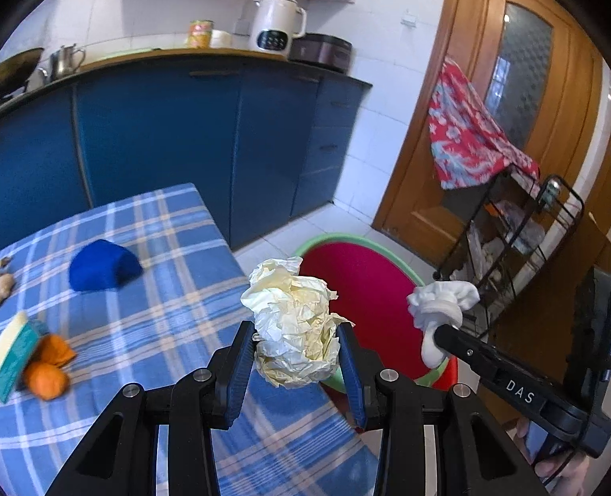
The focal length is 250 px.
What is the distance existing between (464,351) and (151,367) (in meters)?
0.25

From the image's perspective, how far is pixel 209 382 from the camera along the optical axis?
69 millimetres

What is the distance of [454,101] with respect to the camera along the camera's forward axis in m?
0.81

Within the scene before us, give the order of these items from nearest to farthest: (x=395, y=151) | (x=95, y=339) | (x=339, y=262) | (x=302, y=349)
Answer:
(x=302, y=349)
(x=95, y=339)
(x=339, y=262)
(x=395, y=151)

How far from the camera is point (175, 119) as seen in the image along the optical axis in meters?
0.51

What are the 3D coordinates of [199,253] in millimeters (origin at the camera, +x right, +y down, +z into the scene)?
(-122, 6, 265)

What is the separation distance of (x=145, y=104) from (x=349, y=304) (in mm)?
642

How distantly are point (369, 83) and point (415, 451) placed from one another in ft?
4.61

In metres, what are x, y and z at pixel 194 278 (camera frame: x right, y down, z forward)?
(-0.116, 0.031, 0.238)

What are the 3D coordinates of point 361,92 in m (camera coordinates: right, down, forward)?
(0.294, -0.819, 1.078)

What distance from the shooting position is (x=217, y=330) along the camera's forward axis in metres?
0.20

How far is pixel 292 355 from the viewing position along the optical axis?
102 millimetres

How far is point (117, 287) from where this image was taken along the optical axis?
0.20 m

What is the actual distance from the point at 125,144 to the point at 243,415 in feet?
2.00

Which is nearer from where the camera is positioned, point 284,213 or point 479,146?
point 479,146

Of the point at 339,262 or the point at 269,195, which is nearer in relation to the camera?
the point at 339,262

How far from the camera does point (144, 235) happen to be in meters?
0.27

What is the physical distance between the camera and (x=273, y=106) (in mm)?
739

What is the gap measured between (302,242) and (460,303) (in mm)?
1042

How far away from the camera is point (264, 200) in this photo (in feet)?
3.32

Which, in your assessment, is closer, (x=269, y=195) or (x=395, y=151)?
(x=269, y=195)

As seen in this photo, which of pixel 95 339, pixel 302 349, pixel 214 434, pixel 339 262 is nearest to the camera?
pixel 302 349

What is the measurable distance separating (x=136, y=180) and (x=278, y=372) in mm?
635
